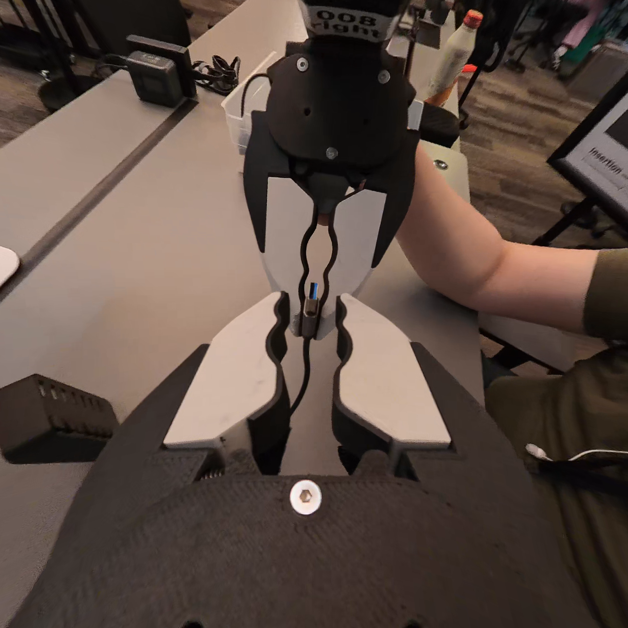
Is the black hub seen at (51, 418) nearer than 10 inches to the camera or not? yes
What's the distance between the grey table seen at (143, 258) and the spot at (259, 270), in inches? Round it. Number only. 6
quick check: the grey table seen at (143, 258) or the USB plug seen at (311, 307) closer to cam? USB plug
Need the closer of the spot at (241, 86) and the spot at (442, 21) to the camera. spot at (241, 86)
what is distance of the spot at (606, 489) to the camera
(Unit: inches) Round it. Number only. 10
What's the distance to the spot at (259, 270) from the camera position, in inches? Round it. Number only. 14
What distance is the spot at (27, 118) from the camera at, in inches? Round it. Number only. 56
